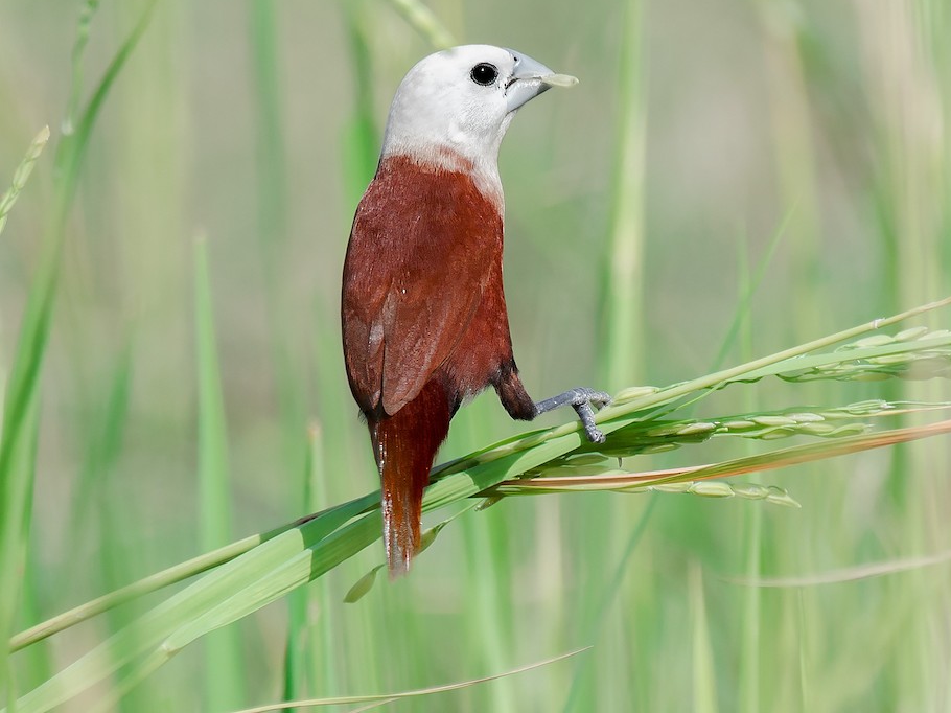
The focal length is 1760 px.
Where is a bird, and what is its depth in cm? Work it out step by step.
Location: (438, 274)
Edge pixels: (403, 572), (468, 45)
Span in the image = sqrt((468 - 403)**2 + (572 - 45)**2) = 531 px
True span ~ 10.2 cm
Distance from the camera = focal length * true span / span in the image = 1760 * 10.2 / 531 = 33.8 cm
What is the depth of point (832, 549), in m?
0.378
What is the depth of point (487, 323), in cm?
34.4
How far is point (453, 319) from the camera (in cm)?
33.1
